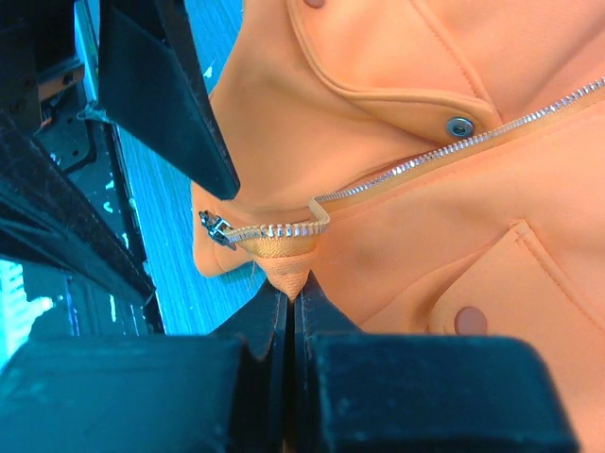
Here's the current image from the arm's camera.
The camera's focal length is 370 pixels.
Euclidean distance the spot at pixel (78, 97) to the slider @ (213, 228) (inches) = 12.2
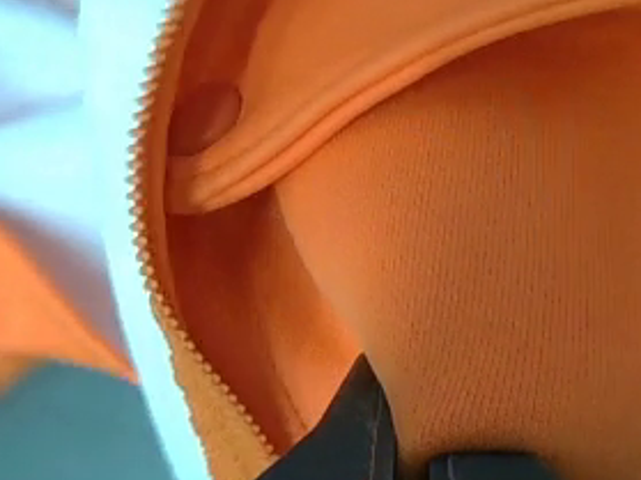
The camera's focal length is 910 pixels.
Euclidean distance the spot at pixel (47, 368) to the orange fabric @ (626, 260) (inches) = 14.1
